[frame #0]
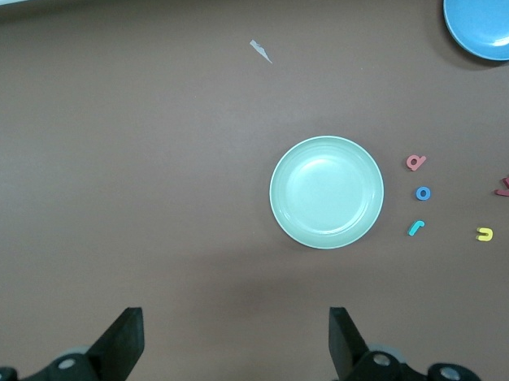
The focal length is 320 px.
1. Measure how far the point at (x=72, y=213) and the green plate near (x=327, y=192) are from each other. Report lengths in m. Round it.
~0.48 m.
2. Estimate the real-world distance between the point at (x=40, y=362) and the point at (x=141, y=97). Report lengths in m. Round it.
~0.56 m.
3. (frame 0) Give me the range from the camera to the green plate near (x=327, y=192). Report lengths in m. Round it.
~0.56 m.
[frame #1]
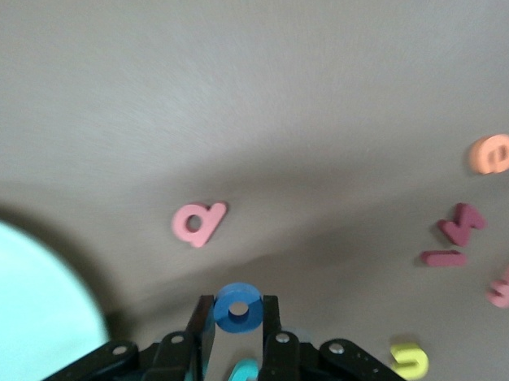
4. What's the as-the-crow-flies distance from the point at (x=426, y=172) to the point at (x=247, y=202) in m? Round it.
~0.12 m.
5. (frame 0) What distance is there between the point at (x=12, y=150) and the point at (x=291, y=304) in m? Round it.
~0.60 m.
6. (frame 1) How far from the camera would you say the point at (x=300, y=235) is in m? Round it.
~0.21 m.
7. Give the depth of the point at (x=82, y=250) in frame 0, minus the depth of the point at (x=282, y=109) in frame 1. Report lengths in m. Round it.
0.40 m.
